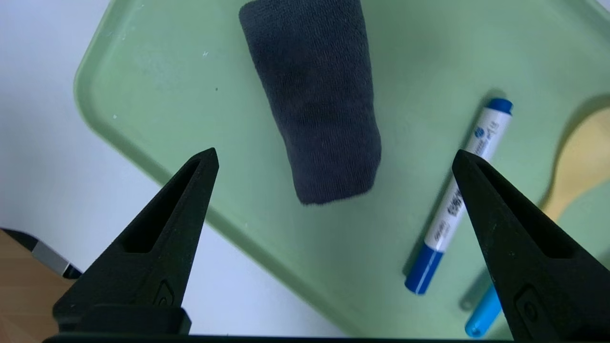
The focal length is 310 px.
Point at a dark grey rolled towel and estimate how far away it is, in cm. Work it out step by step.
Position in the image: (314, 95)
Edges: (269, 106), (372, 82)
Apparent size = sqrt((372 - 269)^2 + (106 - 82)^2) = 106 px
Actual size: about 6.2 cm
Distance from the camera = focal length * actual size / apparent size = 310 * 6.2 / 106 = 18.1 cm
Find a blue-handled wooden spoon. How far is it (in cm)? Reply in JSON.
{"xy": [576, 161], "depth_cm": 19.4}
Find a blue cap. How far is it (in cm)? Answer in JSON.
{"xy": [424, 270], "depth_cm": 22.1}
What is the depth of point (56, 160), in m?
0.264
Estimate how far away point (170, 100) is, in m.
0.233
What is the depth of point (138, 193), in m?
0.260
